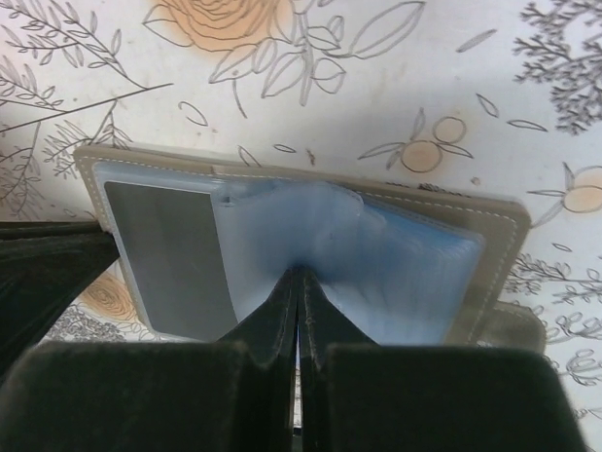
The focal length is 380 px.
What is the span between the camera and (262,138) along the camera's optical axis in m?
0.12

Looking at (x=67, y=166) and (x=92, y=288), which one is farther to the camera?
(x=92, y=288)

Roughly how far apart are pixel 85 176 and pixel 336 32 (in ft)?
0.39

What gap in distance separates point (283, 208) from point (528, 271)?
0.09 metres

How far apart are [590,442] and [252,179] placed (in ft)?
0.62

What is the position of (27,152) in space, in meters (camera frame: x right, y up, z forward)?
(-0.114, 0.031, 0.158)

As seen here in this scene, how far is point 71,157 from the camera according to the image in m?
0.15

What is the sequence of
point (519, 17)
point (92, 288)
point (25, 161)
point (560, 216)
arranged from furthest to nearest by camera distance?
1. point (92, 288)
2. point (25, 161)
3. point (560, 216)
4. point (519, 17)

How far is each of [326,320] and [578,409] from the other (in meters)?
0.14

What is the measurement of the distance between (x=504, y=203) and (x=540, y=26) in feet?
0.16

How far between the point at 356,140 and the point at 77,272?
0.413 feet

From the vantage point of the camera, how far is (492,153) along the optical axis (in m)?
0.11

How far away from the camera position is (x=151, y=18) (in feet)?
0.37

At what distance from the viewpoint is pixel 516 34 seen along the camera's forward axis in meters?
0.09

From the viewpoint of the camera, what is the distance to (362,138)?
0.12 meters

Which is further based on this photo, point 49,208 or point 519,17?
point 49,208

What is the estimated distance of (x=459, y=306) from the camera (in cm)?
13.5

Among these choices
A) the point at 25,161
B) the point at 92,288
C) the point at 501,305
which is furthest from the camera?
the point at 92,288

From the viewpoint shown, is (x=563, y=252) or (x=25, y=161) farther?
(x=25, y=161)

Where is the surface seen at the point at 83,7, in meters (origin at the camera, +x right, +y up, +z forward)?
(-0.066, 0.067, 0.115)

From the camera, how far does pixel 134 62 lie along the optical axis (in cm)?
12.2

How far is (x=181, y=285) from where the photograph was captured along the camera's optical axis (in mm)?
167

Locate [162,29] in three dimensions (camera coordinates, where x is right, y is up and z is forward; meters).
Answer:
(-0.041, 0.058, 0.113)
